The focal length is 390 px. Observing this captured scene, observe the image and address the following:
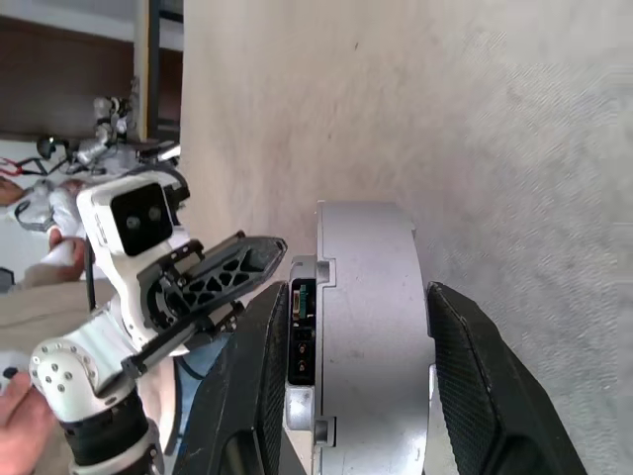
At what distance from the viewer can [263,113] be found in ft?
1.08

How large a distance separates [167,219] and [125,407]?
15.3 cm

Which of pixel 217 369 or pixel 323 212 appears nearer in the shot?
pixel 217 369

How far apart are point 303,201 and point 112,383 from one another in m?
0.18

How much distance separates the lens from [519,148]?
0.419 ft

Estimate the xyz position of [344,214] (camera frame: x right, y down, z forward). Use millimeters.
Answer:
(9, -6, 104)

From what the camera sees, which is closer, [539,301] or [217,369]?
[217,369]

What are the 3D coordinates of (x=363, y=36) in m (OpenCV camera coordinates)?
(0.028, -0.107, 0.208)

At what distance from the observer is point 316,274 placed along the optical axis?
0.295ft

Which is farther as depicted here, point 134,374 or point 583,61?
point 134,374

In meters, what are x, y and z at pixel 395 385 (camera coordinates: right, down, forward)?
(0.017, 0.030, 0.078)

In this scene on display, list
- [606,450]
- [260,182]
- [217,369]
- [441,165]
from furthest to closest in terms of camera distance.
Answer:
[260,182] > [441,165] > [606,450] > [217,369]

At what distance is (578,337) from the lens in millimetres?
111

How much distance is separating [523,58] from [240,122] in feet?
0.97

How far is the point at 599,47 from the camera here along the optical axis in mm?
107

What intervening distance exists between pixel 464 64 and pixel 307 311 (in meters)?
0.12

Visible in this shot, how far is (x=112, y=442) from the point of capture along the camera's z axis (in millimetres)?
281

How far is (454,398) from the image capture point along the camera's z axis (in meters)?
0.08

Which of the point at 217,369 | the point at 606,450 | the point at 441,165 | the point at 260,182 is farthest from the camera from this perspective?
the point at 260,182

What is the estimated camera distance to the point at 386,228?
10.0cm

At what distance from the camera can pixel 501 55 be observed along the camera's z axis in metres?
0.13
